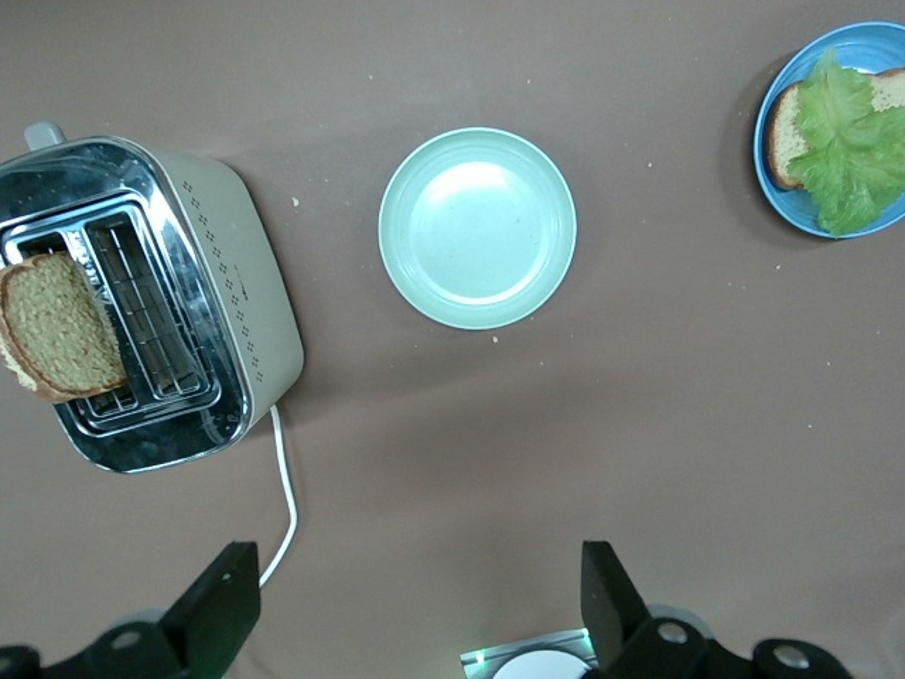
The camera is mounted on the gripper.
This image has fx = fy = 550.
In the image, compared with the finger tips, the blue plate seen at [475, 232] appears higher.
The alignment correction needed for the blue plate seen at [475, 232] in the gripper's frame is 29 mm to the right and 143 mm up.
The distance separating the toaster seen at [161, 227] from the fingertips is 339 mm.
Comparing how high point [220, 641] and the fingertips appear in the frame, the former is lower.
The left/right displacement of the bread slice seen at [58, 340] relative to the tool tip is 276 mm to the left.
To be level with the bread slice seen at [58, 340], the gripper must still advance 229 mm.
